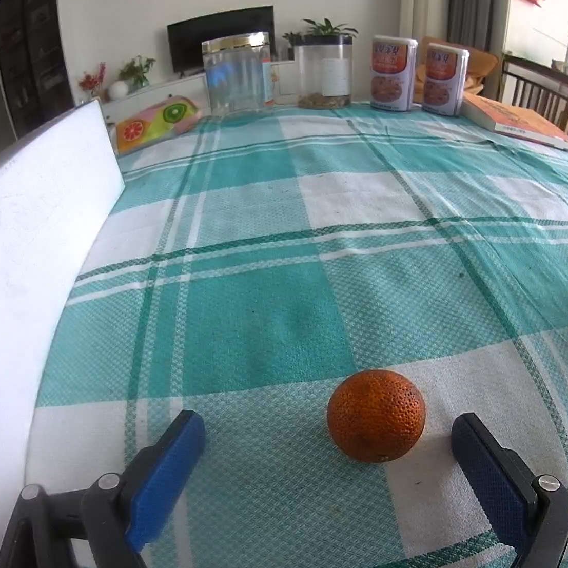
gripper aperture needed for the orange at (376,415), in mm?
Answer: Just about 32 mm.
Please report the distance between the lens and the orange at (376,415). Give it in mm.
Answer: The orange at (376,415) sits about 91 mm away.
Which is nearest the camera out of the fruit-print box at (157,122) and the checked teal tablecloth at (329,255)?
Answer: That's the checked teal tablecloth.
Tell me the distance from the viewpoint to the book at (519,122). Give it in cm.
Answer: About 35.0 cm.
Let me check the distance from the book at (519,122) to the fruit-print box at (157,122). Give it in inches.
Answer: About 20.7 in apart.
